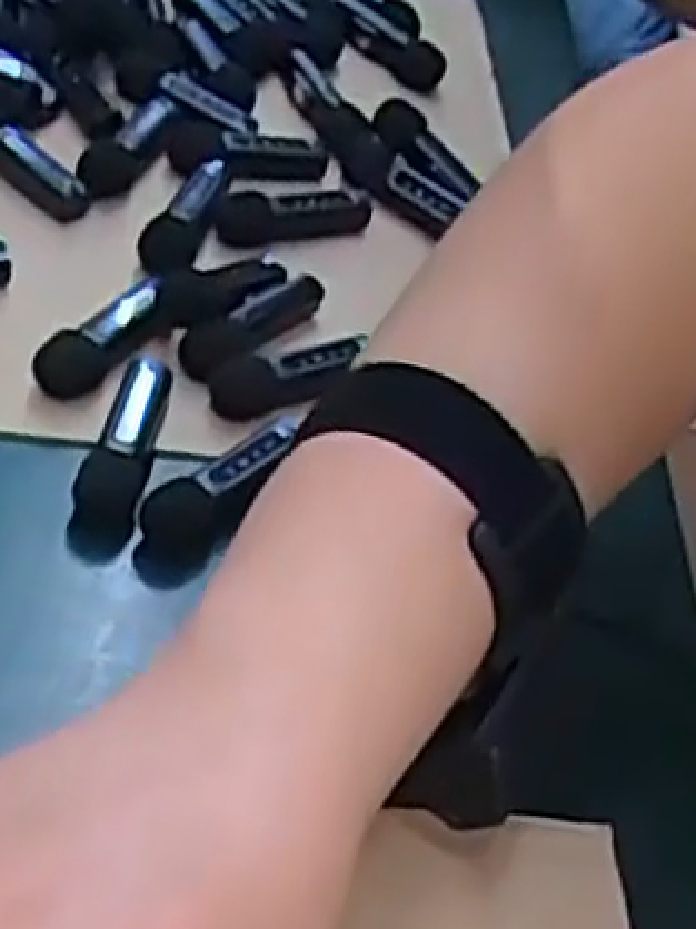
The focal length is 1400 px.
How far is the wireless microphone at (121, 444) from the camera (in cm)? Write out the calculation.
Edges: (150, 355), (86, 560)
Physical size across the line of sight ≈ 6.8 cm
Size in the image = √((150 - 86)² + (560 - 355)²) = 215 px
Depth = focal length × physical size / size in the image = 1400 × 6.8 / 215 = 44.3 cm
